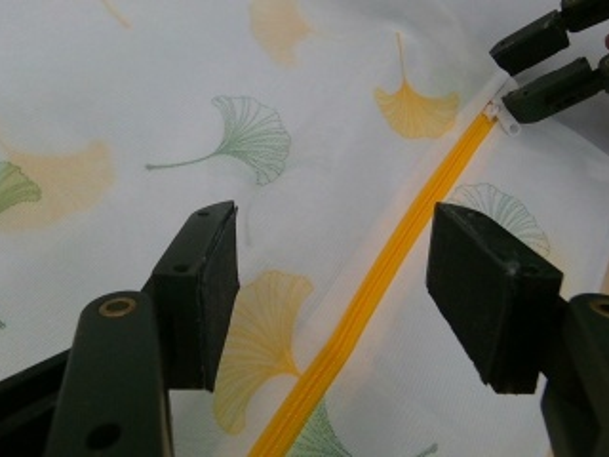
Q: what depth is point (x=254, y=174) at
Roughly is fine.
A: 7 inches.
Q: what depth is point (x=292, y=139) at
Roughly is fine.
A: 8 inches.
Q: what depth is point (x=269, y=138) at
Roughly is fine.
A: 7 inches.
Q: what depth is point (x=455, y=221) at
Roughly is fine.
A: 4 inches.
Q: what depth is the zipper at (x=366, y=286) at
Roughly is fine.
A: 7 inches.
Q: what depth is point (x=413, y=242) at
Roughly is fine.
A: 7 inches.
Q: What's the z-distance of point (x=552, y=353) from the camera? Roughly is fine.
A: 3 inches.
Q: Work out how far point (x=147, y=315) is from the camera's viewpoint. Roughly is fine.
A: 3 inches.
